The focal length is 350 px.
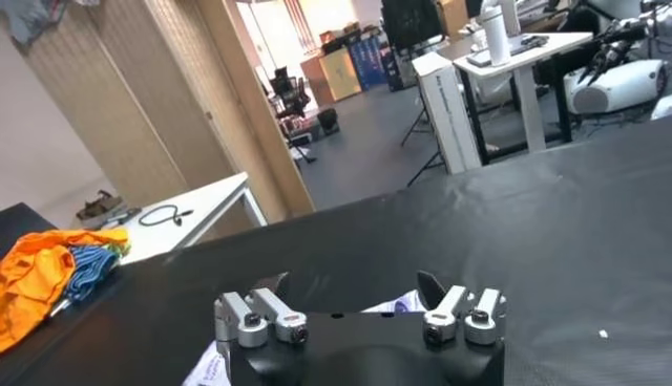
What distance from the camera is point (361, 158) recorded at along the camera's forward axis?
3665mm

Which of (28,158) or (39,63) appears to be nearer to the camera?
(39,63)

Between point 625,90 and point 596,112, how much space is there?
0.621 ft

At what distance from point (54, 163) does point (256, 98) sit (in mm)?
2408

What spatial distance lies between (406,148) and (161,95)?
7.171 ft

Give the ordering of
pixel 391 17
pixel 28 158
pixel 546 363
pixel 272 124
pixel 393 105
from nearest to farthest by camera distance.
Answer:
pixel 546 363 < pixel 391 17 < pixel 272 124 < pixel 28 158 < pixel 393 105

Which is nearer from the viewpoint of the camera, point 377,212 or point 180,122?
point 377,212

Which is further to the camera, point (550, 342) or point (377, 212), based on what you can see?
point (377, 212)

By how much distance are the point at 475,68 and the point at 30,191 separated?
3714 millimetres

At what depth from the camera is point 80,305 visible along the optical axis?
0.811 metres

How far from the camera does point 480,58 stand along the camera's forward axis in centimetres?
142.5

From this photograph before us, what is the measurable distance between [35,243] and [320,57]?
6.523m

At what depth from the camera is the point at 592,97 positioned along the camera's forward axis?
2322mm

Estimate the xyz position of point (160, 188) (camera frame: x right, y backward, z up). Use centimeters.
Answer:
(-127.8, -246.8, 7.7)

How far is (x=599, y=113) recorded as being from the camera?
234.1 centimetres

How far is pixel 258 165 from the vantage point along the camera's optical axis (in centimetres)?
246.5

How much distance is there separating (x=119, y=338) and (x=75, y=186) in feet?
11.849

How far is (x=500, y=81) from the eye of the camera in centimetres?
345.5

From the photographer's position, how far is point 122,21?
1.929 metres

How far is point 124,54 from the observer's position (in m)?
2.041

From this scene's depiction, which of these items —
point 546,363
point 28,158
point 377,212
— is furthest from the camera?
point 28,158

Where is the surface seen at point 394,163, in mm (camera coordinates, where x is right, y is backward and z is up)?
(515, -3191, 330)

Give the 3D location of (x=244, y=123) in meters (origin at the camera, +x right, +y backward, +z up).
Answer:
(-0.662, -2.428, 0.532)
